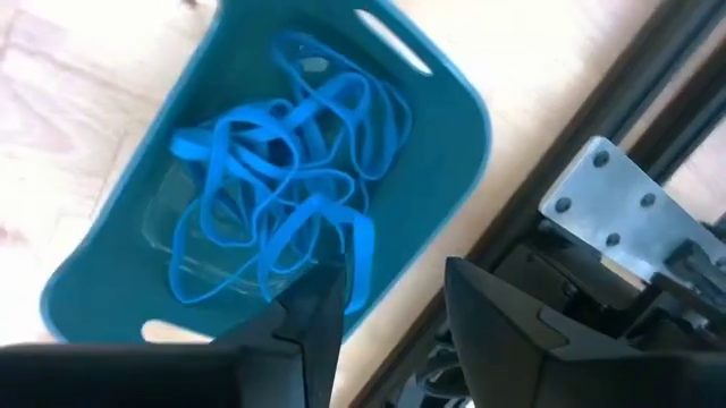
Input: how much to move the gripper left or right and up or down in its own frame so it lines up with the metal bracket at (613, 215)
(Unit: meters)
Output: It's 0.137 m to the right and 0.026 m down in the gripper's frame.
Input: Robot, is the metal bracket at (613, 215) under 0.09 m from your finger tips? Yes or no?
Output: no
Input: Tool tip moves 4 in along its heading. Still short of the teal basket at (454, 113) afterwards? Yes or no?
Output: no
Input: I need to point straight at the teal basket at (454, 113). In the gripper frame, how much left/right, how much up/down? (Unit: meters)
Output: The in-plane displacement from the gripper axis to the teal basket at (454, 113) amounts to 0.023 m to the right and 0.040 m up.
